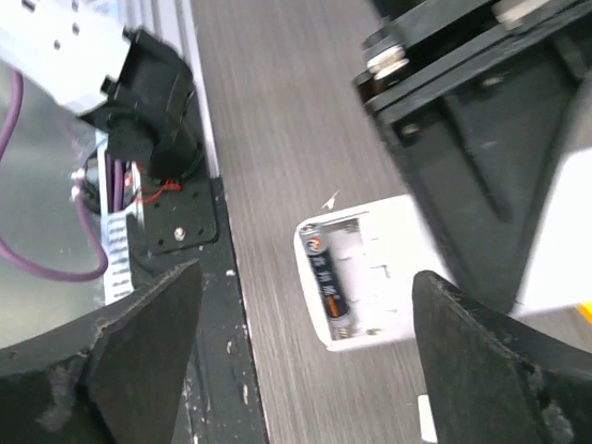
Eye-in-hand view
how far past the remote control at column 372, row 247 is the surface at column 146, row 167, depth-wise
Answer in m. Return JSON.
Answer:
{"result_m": 0.266}
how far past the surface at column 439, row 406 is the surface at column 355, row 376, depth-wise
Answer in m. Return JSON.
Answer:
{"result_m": 0.276}
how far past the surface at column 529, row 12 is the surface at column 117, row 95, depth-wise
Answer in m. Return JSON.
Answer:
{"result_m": 0.202}
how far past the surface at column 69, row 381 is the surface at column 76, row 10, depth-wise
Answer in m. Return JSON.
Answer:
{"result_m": 0.257}
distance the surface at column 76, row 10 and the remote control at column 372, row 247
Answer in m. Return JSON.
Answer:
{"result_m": 0.283}
